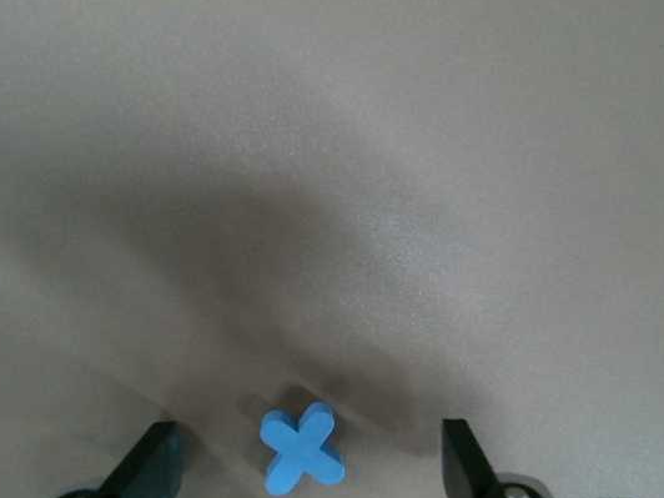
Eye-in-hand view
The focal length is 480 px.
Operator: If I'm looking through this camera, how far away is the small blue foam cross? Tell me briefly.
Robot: Maybe 14.6 cm.
